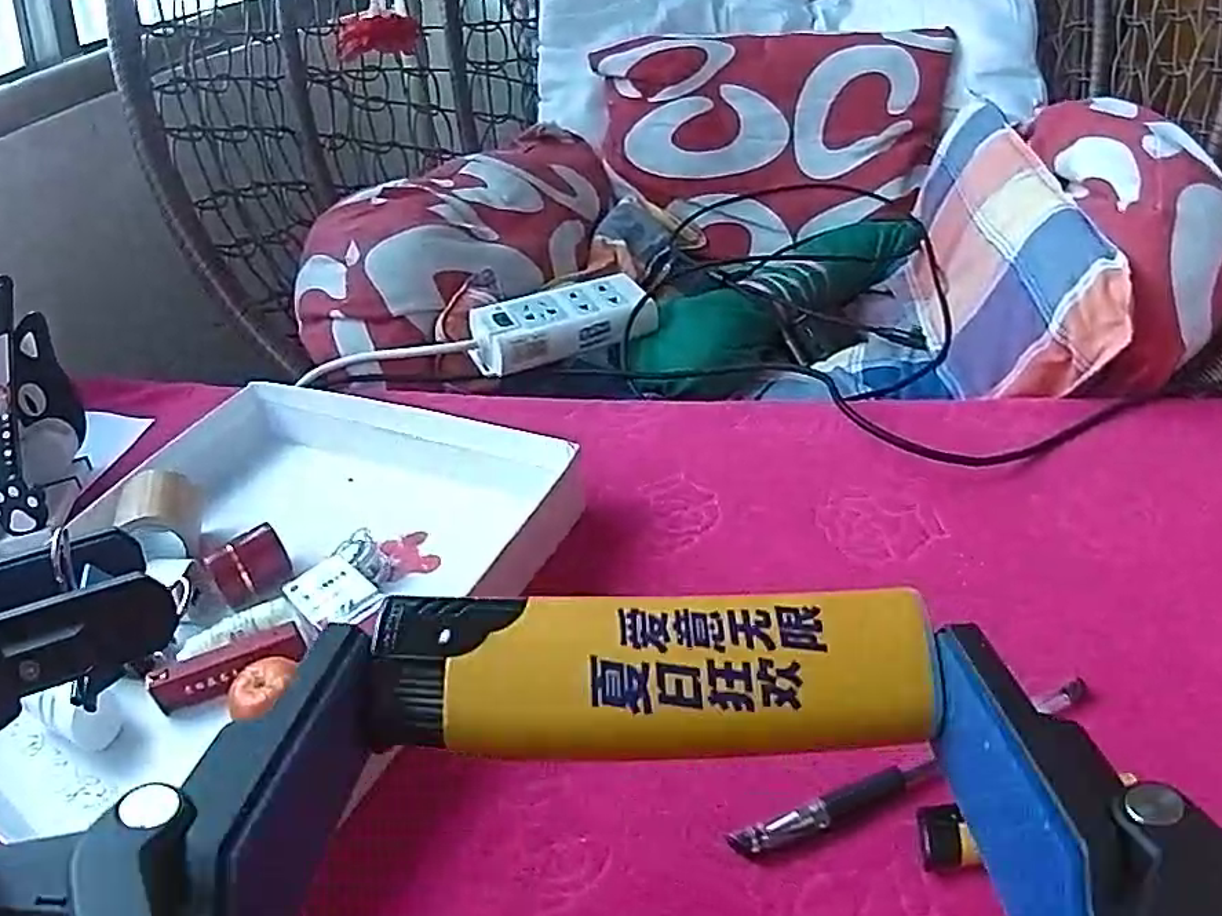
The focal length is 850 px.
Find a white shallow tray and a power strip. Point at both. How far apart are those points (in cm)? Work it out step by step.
White shallow tray: pixel (310, 463), depth ≈ 49.0 cm
Power strip: pixel (547, 327), depth ≈ 56.4 cm
Difference across the image ≈ 16.4 cm
Depth difference = 56.4 − 49.0 = 7.4 cm
Straight-line distance = √(difference across the image² + depth difference²) = √(16.4² + 7.4²) = 18.0 cm
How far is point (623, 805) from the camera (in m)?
0.278
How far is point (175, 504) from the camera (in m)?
0.400
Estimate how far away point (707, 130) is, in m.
0.821
